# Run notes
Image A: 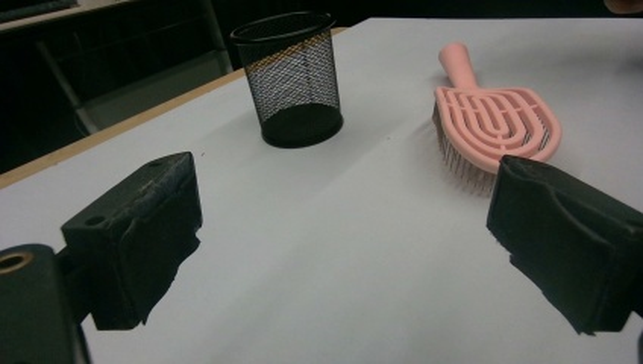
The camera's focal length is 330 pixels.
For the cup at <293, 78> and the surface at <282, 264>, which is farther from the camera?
The cup at <293, 78>.
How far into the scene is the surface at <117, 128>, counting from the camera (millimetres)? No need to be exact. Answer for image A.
462mm.
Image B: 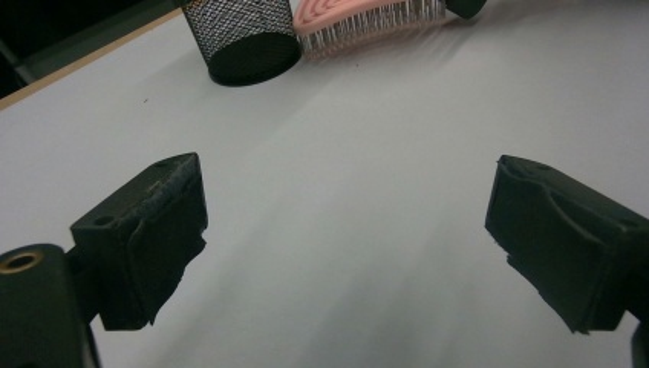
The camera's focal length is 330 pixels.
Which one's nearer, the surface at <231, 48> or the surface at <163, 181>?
The surface at <163, 181>.
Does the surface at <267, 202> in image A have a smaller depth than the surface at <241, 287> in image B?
No.
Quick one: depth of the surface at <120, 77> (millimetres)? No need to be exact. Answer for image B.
324mm.
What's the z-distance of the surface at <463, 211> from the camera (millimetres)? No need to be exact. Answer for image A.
212mm.
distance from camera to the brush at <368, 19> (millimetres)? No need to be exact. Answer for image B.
264mm.
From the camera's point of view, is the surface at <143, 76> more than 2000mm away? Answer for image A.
No.
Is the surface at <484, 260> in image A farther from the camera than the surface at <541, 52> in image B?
No.
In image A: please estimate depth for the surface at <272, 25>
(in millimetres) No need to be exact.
311mm.
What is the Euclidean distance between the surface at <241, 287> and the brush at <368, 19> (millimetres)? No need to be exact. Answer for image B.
224mm.
